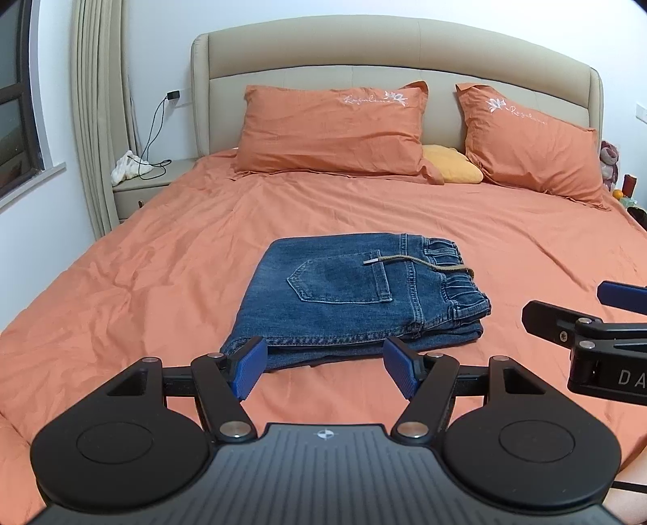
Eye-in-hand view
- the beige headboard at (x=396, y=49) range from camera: 94.1 cm.
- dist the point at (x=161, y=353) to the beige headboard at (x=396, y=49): 128.7 cm.
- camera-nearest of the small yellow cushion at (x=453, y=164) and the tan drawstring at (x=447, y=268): The tan drawstring.
